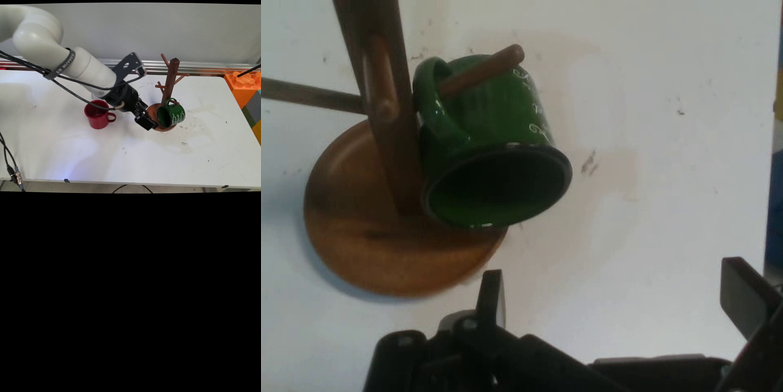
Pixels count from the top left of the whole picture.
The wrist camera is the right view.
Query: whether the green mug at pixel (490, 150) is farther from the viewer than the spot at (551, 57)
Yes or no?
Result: no
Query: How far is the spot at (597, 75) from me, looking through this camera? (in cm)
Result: 45.3 centimeters
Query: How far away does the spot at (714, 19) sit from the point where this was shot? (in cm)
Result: 49.4 centimeters
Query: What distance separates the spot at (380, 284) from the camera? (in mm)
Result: 346 millimeters
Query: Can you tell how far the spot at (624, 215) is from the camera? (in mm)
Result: 400 millimeters
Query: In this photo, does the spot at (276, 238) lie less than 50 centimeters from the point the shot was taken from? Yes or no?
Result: yes
